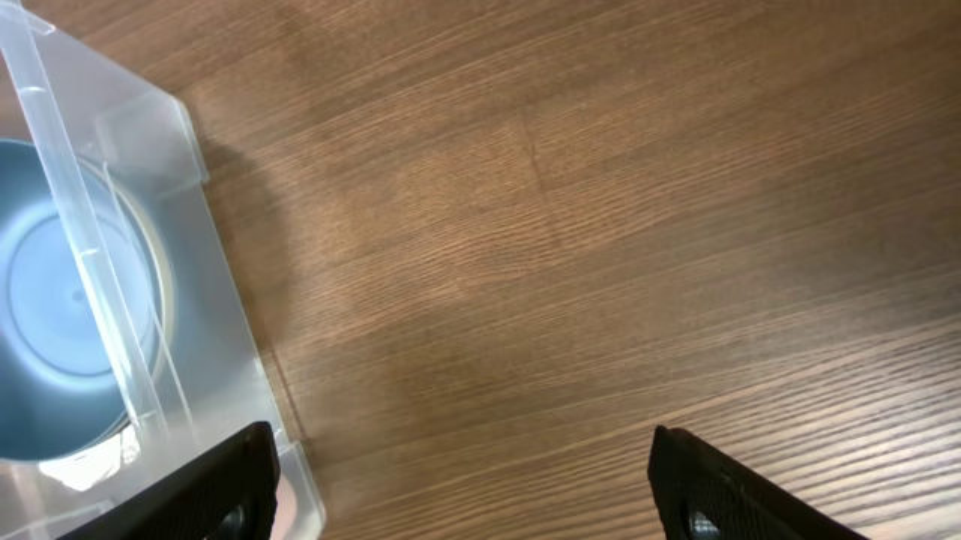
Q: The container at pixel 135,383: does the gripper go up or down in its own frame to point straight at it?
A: Move the gripper down.
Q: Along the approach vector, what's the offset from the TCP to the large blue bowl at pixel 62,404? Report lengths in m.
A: 0.194 m.
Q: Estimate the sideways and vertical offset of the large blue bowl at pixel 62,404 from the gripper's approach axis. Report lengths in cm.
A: Move 29.2 cm left and 15.6 cm down.
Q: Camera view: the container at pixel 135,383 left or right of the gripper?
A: I'd say left.
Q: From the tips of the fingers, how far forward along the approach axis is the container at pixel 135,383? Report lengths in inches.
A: Roughly 4.4 in.
